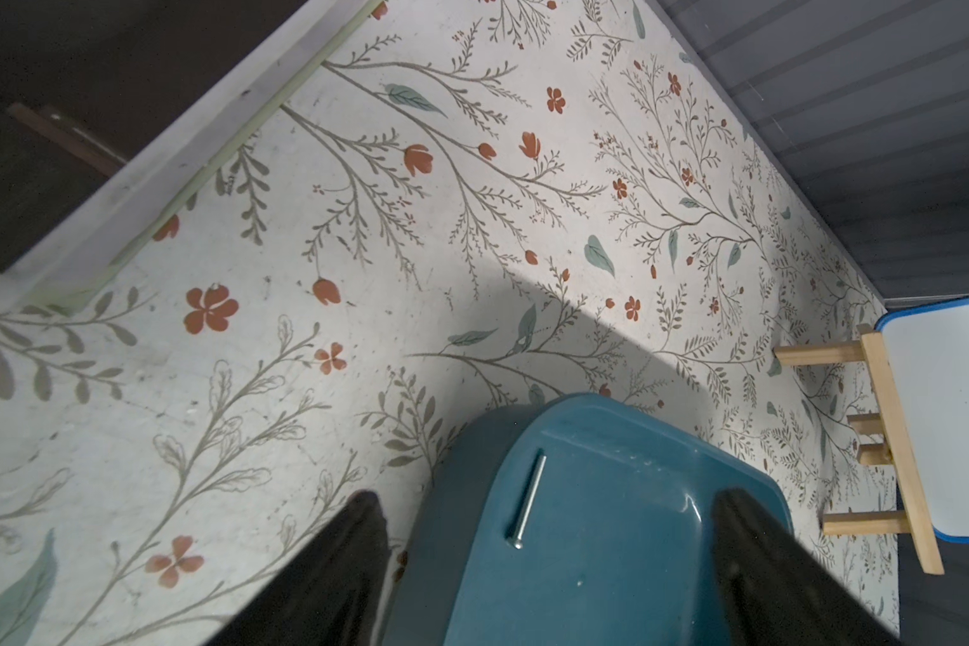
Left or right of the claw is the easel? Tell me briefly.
Should be right.
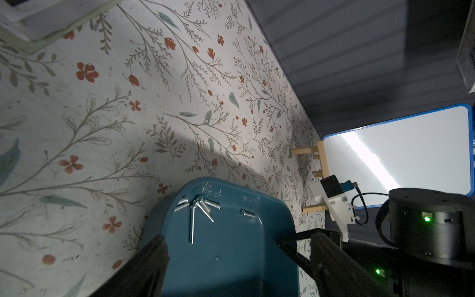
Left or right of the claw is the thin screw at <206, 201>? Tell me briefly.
Should be left.
